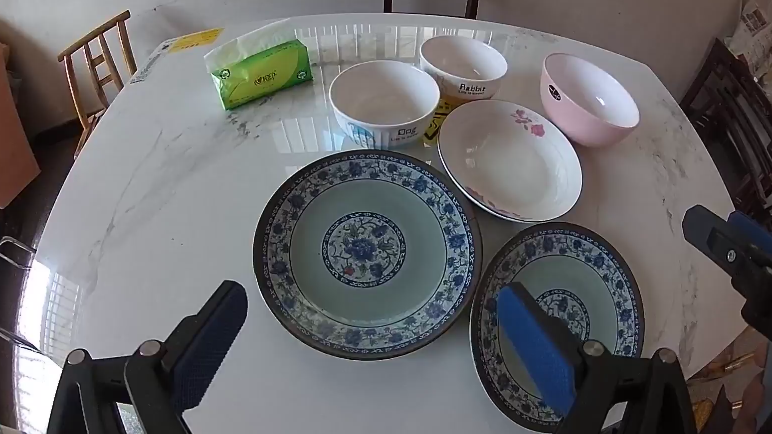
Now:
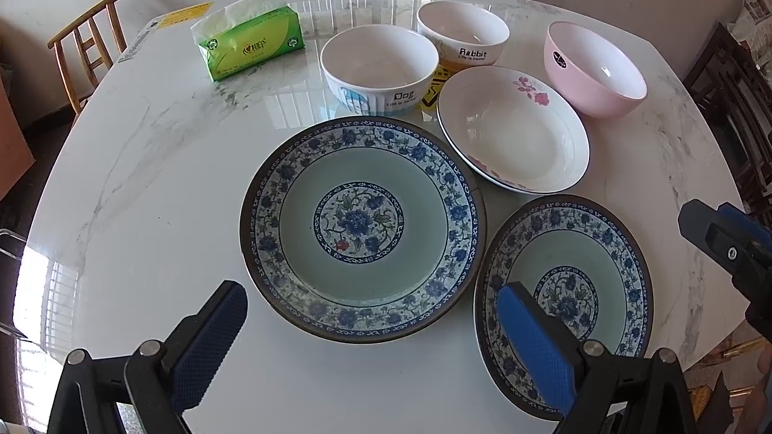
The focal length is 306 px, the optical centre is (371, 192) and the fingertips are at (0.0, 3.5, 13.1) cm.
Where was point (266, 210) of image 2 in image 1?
[277, 236]
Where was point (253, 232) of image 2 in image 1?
[265, 256]
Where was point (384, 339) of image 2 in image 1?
[386, 356]
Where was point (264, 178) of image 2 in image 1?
[276, 206]
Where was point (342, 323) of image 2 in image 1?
[348, 341]
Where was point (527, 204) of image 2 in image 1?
[522, 232]
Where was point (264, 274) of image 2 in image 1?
[275, 296]
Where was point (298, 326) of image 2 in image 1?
[307, 343]
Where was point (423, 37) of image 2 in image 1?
[425, 73]
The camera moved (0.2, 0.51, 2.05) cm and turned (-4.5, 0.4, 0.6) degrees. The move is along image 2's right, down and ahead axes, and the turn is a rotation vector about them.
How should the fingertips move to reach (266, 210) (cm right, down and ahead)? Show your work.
Match in image 1: (277, 236)
Lens distortion: small
With the camera's turn undone = (277, 236) rotated by (4.5, -0.4, -0.6) degrees = (276, 213)
Parallax in x = 276 − 266 = 10 px
Pixels from centre = 276 − 371 = -95 px
Depth = (focal length × move right − pixels from centre × move ahead) ÷ parallax = (306 × 0.2 − (-95) × 2.05) ÷ 10 = (61.2 − (-194.75)) ÷ 10 = 255.95 ÷ 10 = 25.6 cm
Right of the camera ≈ -9.2 cm
Down from the camera ≈ 1.6 cm
Offset = (right, down, depth) − fingertips = (-9.2, 1.6, 25.6) − (0.0, 3.5, 13.1) = (-9.2, -1.9, 12.5) cm
Is that point where the fingertips would close? no
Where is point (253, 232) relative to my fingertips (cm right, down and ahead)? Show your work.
Match in image 1: (265, 256)
Lens distortion: small
With the camera's turn undone = (265, 256) rotated by (4.5, -0.4, -0.6) degrees = (265, 232)
Parallax in x = 265 − 253 = 12 px
Pixels from centre = 265 − 371 = -106 px
Depth = (focal length × move right − pixels from centre × move ahead) ÷ parallax = (306 × 0.2 − (-106) × 2.05) ÷ 12 = (61.2 − (-217.3)) ÷ 12 = 278.5 ÷ 12 = 23.2 cm
Right of the camera ≈ -9.4 cm
Down from the camera ≈ 3.2 cm
Offset = (right, down, depth) − fingertips = (-9.4, 3.2, 23.2) − (0.0, 3.5, 13.1) = (-9.4, -0.3, 10.1) cm
Is that point where the fingertips would close? no
